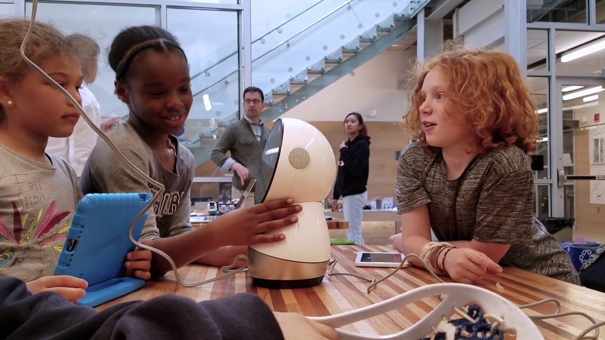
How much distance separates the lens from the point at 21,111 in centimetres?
74

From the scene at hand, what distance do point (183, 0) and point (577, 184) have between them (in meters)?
4.27

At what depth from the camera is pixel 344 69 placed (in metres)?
5.25

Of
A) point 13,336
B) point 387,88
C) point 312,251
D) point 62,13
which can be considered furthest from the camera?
point 387,88

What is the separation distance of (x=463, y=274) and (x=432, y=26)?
4.95 m

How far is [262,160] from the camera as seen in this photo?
2.68 feet

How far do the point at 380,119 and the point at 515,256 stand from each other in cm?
548

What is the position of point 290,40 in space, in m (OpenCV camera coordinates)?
(-0.15, -1.57, 4.89)

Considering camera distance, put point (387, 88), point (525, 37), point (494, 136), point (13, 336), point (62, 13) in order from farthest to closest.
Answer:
point (387, 88) → point (62, 13) → point (525, 37) → point (494, 136) → point (13, 336)

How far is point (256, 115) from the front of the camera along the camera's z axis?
3334mm

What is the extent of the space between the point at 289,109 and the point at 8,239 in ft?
15.4

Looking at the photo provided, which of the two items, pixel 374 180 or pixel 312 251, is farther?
pixel 374 180

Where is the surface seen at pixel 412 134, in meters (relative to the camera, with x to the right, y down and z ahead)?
(0.32, -0.10, 1.16)

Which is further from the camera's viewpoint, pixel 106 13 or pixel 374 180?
pixel 374 180

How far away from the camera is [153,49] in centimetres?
91

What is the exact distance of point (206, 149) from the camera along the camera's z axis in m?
4.34

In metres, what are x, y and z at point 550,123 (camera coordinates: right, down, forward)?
(2.09, -0.39, 3.37)

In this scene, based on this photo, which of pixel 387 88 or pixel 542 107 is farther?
pixel 387 88

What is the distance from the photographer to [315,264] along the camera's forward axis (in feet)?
2.40

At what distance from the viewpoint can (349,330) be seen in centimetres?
48

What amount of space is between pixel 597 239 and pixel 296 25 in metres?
4.05

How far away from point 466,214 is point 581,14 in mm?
3470

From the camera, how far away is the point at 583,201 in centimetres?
378
